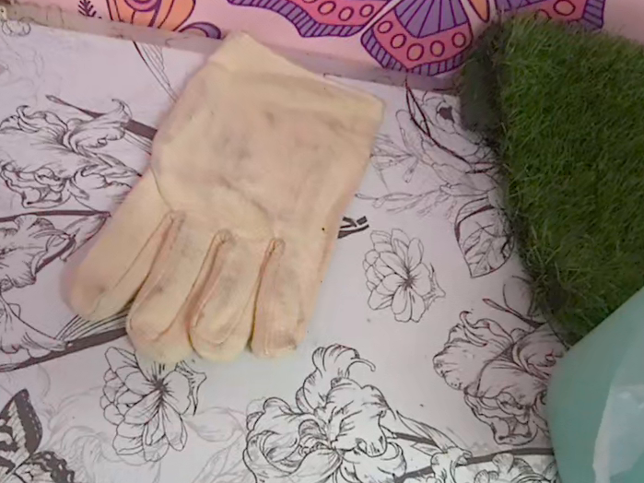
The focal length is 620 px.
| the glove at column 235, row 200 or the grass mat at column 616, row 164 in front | the glove |
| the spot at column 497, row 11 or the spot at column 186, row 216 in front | the spot at column 186, row 216 |
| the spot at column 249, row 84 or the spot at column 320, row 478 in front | the spot at column 320, row 478 |
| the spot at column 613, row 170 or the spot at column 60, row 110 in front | the spot at column 60, row 110 |
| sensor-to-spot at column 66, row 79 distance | 42.3 cm |
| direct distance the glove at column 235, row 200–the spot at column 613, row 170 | 28.2 cm |
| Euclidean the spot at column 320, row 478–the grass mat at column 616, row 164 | 31.5 cm |
